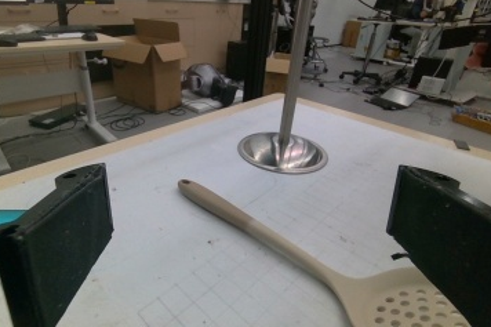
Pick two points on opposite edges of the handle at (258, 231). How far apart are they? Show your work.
True size ~ 21.1 cm
Edge pixels: (180, 182), (341, 284)
Apparent size = sqrt((341 - 180)**2 + (284 - 182)**2) = 191 px
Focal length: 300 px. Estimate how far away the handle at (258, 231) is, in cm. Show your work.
Depth = focal length * true size / apparent size = 300 * 21.1 / 191 = 33.1 cm
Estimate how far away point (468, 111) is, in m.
2.657
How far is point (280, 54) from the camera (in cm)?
294.3
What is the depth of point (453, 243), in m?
0.070
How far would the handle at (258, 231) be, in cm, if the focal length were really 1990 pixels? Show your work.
Depth = focal length * true size / apparent size = 1990 * 21.1 / 191 = 219.8 cm
